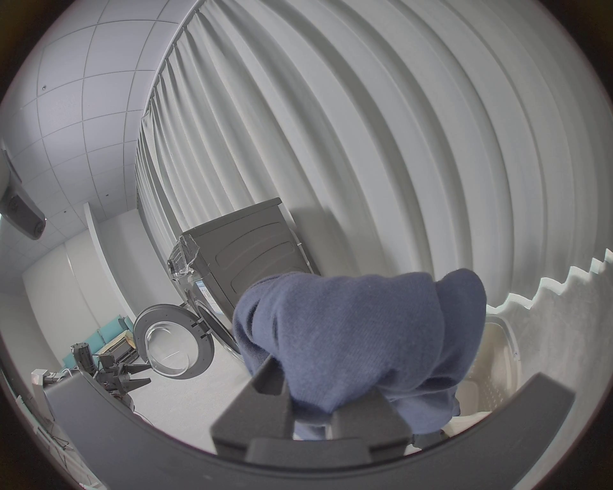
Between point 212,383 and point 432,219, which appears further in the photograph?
point 212,383

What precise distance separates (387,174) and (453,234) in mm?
333

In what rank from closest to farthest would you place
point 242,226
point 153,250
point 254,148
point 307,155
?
point 242,226 → point 307,155 → point 254,148 → point 153,250

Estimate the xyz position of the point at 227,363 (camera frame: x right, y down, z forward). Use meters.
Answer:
(-0.600, 0.900, 1.009)

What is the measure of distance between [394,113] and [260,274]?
71.5 cm

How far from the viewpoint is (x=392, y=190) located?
531 millimetres

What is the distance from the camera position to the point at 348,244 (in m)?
0.72

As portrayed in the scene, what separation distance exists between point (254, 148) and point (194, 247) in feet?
2.27

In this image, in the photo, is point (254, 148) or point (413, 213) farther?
point (254, 148)

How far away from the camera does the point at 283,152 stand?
0.72 metres

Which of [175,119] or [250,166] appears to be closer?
[250,166]

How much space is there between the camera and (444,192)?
449mm

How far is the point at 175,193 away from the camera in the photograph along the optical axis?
133.6 centimetres

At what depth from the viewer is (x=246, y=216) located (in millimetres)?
519

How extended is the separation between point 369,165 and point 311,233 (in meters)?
0.40

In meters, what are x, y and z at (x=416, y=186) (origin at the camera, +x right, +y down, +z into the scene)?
(0.416, -0.221, 0.539)

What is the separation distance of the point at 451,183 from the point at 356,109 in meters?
0.42

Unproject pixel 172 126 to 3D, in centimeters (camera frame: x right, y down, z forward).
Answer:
(-118.0, -103.9, 100.8)

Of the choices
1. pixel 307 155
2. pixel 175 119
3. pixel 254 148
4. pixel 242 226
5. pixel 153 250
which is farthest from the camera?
pixel 153 250

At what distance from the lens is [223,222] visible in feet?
1.48

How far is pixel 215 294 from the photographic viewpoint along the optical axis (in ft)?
1.26

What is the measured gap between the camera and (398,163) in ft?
1.72

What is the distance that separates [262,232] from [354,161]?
1.521 ft
